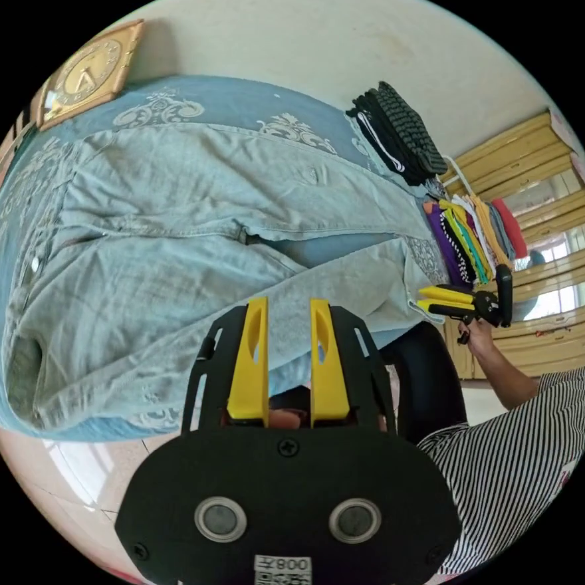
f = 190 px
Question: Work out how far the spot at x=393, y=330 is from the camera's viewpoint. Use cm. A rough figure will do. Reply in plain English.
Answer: Estimated at 37 cm.

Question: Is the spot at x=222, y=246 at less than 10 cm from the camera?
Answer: no

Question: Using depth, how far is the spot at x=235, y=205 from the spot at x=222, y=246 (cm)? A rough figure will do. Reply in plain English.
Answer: I'd say 8 cm.

